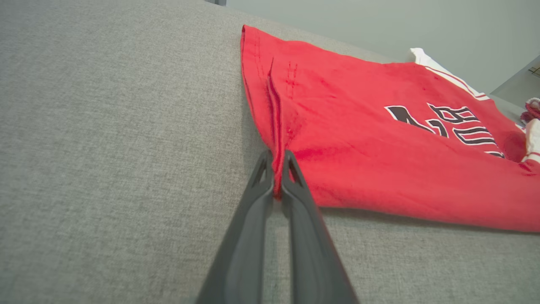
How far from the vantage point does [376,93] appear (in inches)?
8.48

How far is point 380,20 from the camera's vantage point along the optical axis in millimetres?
526

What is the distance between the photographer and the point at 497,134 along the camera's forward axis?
232 millimetres

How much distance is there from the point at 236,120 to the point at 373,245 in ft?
0.39

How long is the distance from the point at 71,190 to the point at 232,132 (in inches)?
3.54

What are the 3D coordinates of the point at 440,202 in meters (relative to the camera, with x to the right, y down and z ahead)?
(0.121, 0.040, 0.142)

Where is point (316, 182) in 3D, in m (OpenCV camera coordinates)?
(0.028, 0.022, 0.125)

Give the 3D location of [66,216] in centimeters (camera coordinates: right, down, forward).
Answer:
(-9.6, 3.3, 9.3)

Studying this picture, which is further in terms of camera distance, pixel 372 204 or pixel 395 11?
pixel 395 11

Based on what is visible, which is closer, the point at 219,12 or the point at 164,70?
the point at 164,70

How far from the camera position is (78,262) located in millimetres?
86

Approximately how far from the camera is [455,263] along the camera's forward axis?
13.2cm

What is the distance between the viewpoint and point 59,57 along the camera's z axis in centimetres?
14.4

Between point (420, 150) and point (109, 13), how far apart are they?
30.7cm

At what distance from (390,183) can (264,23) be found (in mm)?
240

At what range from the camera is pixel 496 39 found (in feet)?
1.72

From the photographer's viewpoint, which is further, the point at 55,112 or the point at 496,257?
the point at 496,257

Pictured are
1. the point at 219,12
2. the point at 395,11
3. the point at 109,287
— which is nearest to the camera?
the point at 109,287

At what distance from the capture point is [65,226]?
0.09 m

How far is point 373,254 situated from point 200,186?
0.356 feet

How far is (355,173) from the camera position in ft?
0.46

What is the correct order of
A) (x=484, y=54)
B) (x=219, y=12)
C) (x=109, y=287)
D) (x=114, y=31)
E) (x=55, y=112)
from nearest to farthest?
1. (x=109, y=287)
2. (x=55, y=112)
3. (x=114, y=31)
4. (x=219, y=12)
5. (x=484, y=54)

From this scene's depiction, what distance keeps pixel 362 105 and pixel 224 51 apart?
5.32 inches
